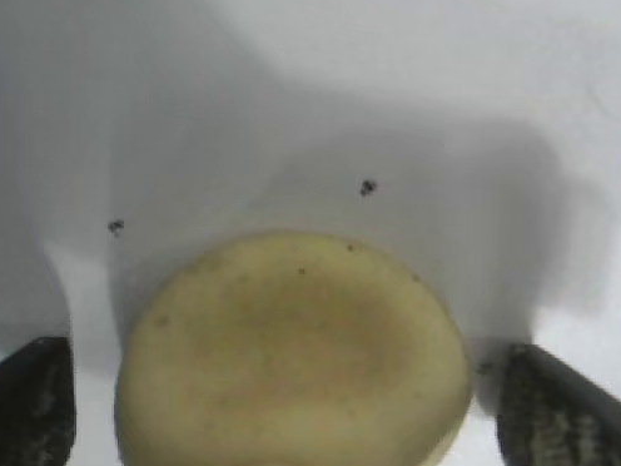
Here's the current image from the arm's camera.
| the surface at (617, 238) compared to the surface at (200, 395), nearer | the surface at (200, 395) |
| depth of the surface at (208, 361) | 10 cm |
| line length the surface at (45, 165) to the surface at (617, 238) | 10 cm |
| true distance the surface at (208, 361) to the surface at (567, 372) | 6 cm |
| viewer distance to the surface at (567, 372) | 11 cm |
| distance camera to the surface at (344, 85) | 11 cm |
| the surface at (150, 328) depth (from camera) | 11 cm |
